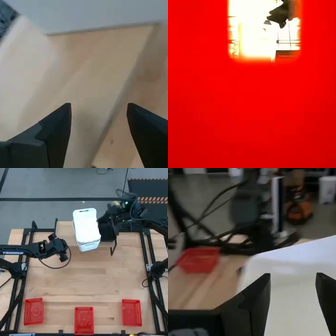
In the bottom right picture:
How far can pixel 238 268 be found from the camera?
67.4 cm

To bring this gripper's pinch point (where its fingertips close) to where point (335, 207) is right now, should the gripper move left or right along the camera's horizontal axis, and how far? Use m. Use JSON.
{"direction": "right", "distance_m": 1.910}

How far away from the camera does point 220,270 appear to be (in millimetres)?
683

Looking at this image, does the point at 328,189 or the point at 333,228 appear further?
the point at 328,189

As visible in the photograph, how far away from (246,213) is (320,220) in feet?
9.606

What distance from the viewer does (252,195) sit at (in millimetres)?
316

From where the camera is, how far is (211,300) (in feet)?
1.820

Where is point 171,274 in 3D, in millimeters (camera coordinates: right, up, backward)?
(-336, -94, -705)

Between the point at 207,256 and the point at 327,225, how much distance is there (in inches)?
100.07

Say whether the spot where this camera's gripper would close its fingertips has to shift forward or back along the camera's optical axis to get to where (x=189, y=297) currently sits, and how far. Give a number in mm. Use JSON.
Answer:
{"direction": "forward", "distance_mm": 475}

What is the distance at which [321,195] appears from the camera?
123.47 inches

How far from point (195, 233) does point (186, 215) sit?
0.152m

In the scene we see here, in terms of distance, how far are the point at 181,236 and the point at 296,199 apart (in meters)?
2.594

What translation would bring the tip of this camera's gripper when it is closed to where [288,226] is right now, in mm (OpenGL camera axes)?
(657, 502, -2691)

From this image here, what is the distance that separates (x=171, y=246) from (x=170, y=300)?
1.267ft

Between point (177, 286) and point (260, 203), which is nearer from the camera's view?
point (260, 203)

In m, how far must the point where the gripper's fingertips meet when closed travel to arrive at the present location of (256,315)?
0.049

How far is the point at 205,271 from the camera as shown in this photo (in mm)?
667

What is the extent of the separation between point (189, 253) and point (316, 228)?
240.3 centimetres

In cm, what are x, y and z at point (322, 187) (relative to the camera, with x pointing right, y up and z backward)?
(150.4, 138.7, -304.0)

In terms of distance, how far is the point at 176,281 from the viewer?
66.1 centimetres

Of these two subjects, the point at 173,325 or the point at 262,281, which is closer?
the point at 173,325

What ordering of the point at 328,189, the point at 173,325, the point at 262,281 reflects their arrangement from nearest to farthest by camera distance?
the point at 173,325 → the point at 262,281 → the point at 328,189

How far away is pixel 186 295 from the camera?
0.591m

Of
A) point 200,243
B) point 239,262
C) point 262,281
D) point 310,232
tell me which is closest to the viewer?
point 262,281

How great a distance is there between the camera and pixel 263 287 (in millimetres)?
79

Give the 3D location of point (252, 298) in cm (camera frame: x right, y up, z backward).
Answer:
(0.0, -2.1, -6.8)
